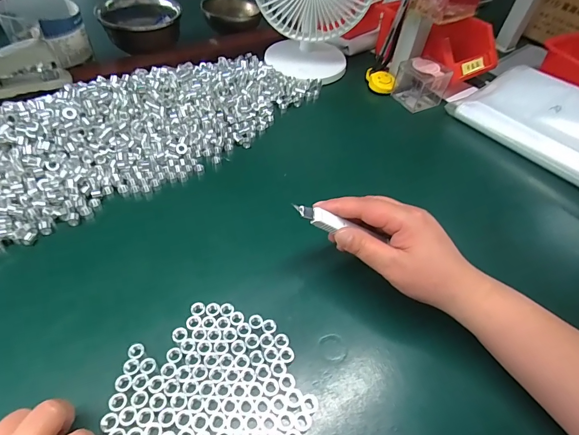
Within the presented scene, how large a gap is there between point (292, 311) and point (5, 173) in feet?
1.055

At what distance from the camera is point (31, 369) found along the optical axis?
27.3cm

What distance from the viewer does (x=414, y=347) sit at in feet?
0.957

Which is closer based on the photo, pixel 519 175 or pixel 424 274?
pixel 424 274

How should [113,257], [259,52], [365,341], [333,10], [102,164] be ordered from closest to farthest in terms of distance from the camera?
1. [365,341]
2. [113,257]
3. [102,164]
4. [333,10]
5. [259,52]

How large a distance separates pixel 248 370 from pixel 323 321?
0.249 ft

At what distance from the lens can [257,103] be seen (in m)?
0.506

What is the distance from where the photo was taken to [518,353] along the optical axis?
258 mm

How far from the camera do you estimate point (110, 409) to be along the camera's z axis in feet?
0.828

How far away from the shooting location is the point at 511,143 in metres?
0.484

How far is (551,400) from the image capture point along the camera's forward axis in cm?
25.5

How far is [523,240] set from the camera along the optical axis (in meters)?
0.434

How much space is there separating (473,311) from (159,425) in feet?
0.795

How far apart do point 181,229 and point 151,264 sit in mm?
48

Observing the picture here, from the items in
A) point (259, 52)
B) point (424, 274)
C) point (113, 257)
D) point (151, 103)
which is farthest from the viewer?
point (259, 52)

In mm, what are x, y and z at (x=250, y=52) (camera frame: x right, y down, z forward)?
(-68, -288, 617)

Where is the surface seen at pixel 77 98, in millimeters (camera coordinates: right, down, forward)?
(-245, -138, 410)

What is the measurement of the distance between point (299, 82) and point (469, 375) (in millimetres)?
453

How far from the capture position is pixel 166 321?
301 millimetres

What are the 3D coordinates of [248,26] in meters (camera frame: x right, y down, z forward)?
(-0.074, -0.349, 0.646)

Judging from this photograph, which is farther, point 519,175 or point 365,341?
point 519,175

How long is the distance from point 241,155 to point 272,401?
291 mm
